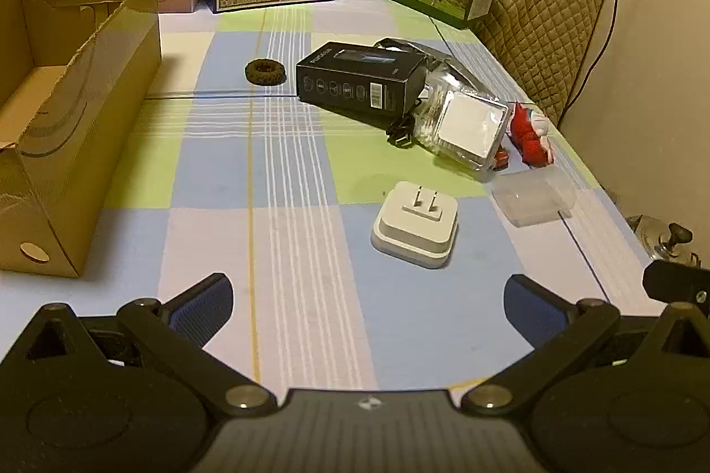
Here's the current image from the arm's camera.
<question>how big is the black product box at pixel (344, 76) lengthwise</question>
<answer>13.9 centimeters</answer>
